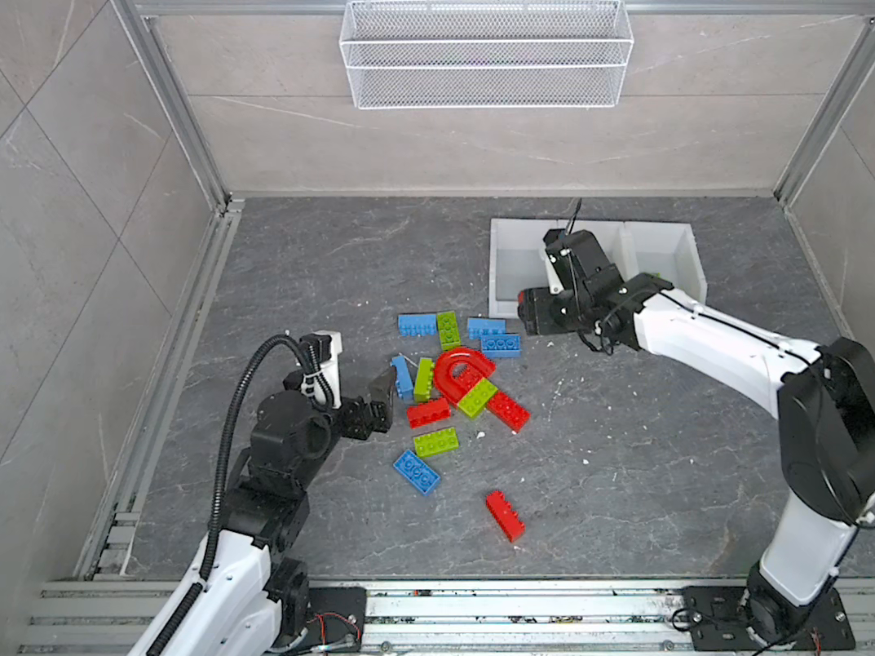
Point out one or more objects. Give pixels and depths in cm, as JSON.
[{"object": "red lego", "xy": [514, 414], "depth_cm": 91.5}, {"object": "green lego", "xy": [448, 322], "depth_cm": 101.7}, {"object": "red arch lego piece", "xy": [457, 372], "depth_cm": 97.3}, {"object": "green lego left upright", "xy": [424, 382], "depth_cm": 93.8}, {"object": "green lego", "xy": [449, 436], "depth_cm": 89.9}, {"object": "blue lego", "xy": [497, 346], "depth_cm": 98.7}]
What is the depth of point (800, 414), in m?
0.473
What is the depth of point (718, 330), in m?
0.573
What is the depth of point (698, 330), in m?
0.585
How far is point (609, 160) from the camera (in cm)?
120.1
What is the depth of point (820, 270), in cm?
117.8
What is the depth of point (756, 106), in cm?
111.1
